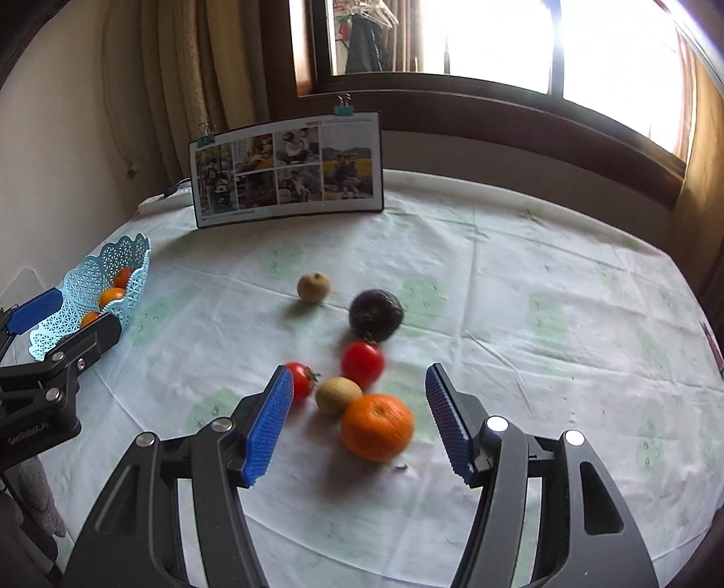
depth reading for the point at (590, 206): 19.9 in.
viewer distance to the light blue lattice basket at pixel (131, 253): 10.9 in.
the dark round fruit at pixel (376, 315) vs the point at (284, 285) farther: The point at (284, 285).
camera-to-photo board at pixel (290, 170) distance: 13.6 in.
